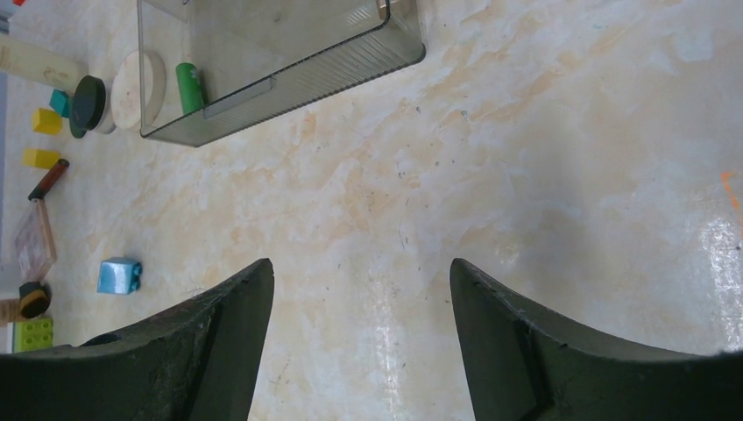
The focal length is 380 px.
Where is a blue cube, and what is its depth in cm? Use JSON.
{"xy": [119, 272], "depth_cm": 37.4}
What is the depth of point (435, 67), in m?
0.231
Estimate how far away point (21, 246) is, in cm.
55.6
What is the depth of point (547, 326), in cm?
8.2
